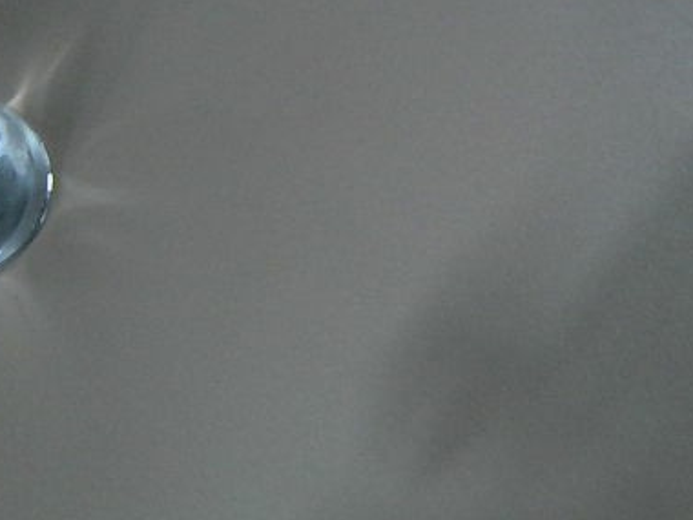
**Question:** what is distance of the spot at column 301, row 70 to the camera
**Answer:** about 28.0 cm

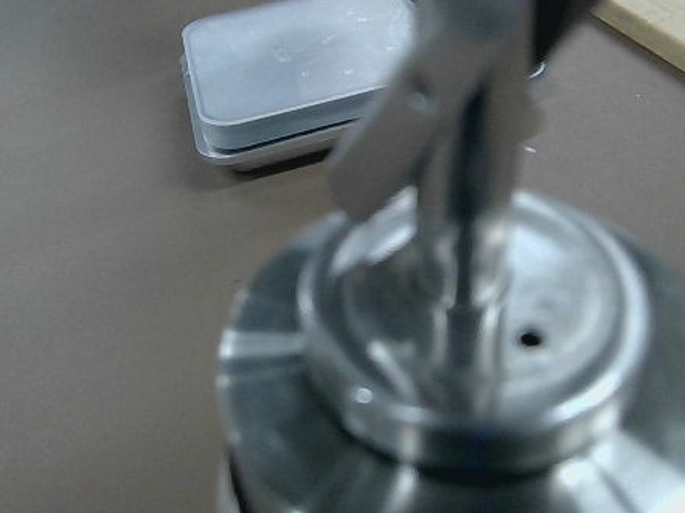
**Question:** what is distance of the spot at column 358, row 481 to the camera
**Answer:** about 10.6 cm

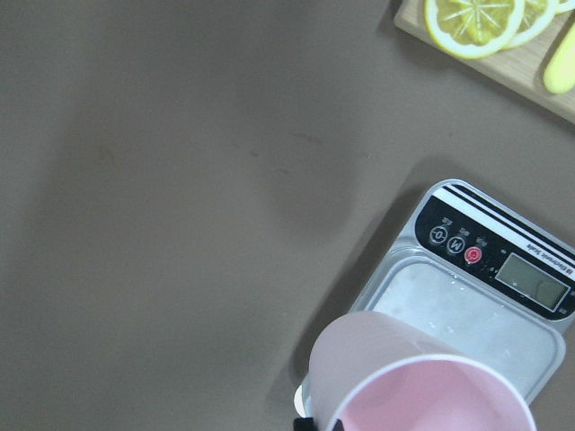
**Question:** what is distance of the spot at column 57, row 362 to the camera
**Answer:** about 31.7 cm

